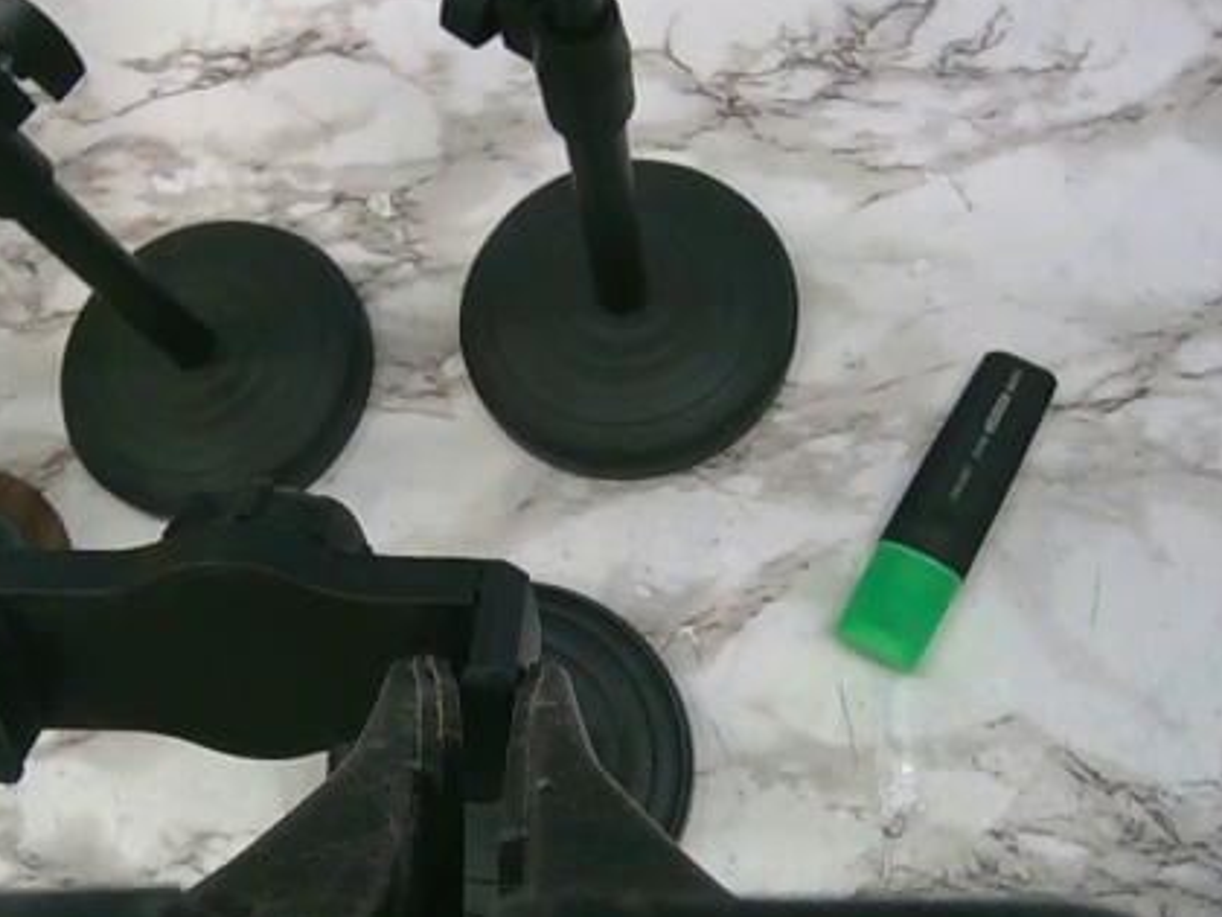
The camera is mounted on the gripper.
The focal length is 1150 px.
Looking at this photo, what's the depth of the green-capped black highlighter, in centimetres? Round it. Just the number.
34
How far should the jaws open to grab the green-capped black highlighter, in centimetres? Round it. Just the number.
3
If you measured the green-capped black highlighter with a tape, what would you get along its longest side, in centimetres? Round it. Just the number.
10
